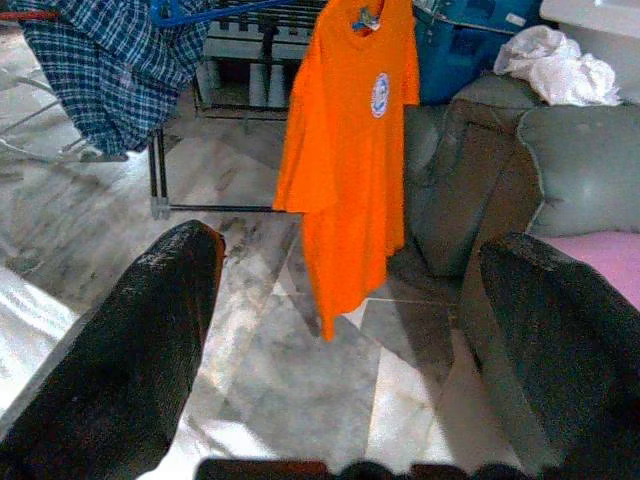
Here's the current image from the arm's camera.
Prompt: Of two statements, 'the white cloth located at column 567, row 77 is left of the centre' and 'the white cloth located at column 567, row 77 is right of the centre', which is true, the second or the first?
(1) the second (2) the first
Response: (1)

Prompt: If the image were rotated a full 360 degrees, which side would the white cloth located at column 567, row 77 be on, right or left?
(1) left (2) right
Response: (2)

